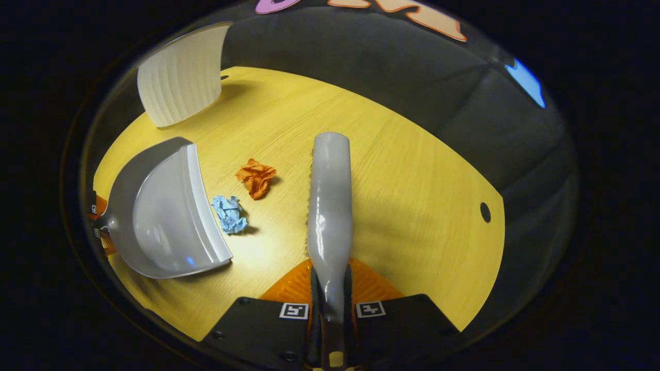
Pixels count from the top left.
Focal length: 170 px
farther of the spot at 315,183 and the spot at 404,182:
The spot at 404,182
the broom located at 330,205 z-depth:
11.8 cm
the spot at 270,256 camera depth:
15.8 cm
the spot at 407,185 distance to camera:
23.4 cm
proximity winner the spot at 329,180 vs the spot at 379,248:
The spot at 329,180
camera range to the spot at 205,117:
21.7 cm
